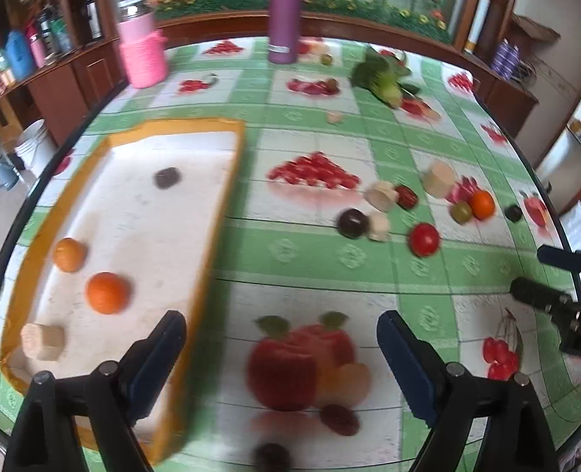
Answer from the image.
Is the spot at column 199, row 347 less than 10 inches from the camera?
Yep.
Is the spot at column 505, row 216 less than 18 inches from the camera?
Yep.
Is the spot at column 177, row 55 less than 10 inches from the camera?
Nope.
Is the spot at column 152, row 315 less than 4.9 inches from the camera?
Nope.
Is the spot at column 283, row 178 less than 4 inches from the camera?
Nope.
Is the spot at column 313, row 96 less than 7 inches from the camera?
Nope.
